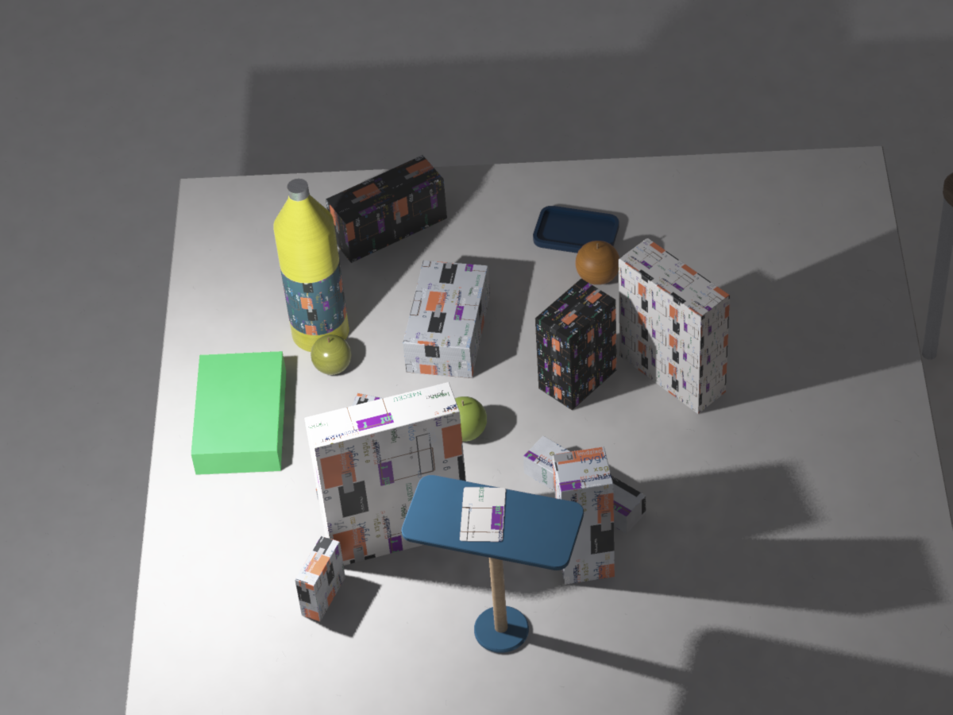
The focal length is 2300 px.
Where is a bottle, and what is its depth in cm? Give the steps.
Location: (310, 268)
Edge pixels: (280, 269), (338, 259)
Span in the image = √((338 - 280)² + (269 - 259)²) = 59 px
Physical span ≈ 8.6 cm
Distance = focal length · physical span / span in the image = 2300 · 8.6 / 59 = 335.3 cm
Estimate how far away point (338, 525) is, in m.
3.154
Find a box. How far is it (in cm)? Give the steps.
Location: (320, 578)
Edge pixels: (301, 611), (339, 544)
Span in the image = √((339 - 301)² + (611 - 544)²) = 77 px
Physical span ≈ 10.7 cm
Distance = focal length · physical span / span in the image = 2300 · 10.7 / 77 = 319.6 cm
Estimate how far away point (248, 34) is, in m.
5.195
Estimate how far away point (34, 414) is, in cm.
448.7
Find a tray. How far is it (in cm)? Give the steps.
Location: (572, 228)
Edge pixels: (536, 225), (616, 236)
Span in the image = √((616 - 536)² + (236 - 225)²) = 81 px
Physical span ≈ 12.7 cm
Distance = focal length · physical span / span in the image = 2300 · 12.7 / 81 = 360.6 cm
